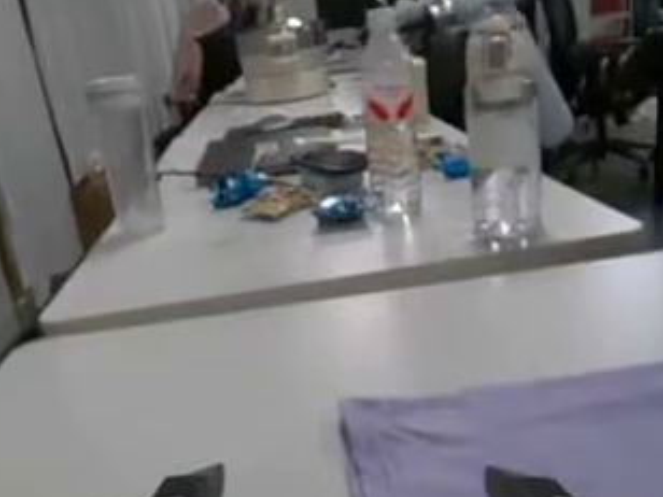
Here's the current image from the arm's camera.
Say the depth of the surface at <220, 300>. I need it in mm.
The distance from the camera to the surface at <220, 300> comes out to 663 millimeters.
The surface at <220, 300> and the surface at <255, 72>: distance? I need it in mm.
The surface at <220, 300> and the surface at <255, 72> sit about 1600 millimeters from each other.
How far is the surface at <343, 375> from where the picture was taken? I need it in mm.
The surface at <343, 375> lies at roughly 484 millimeters from the camera.
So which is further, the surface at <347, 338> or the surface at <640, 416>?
For the surface at <347, 338> versus the surface at <640, 416>, the deeper object is the surface at <347, 338>.
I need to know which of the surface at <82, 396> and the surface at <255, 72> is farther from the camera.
For the surface at <82, 396> versus the surface at <255, 72>, the deeper object is the surface at <255, 72>.
